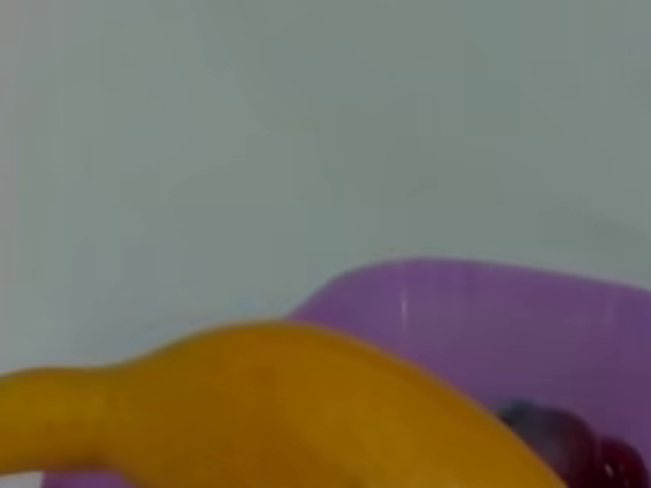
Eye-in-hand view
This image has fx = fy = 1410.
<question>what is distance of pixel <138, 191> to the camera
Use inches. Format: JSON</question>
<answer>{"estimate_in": 12.4}</answer>
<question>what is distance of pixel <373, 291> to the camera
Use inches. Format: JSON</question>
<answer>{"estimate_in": 12.0}</answer>
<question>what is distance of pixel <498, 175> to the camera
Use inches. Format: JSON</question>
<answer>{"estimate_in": 13.5}</answer>
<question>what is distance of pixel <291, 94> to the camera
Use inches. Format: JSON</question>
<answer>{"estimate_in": 13.6}</answer>
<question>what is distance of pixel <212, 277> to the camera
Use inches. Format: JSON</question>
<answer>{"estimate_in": 12.1}</answer>
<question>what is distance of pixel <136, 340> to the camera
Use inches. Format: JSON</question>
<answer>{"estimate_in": 11.5}</answer>
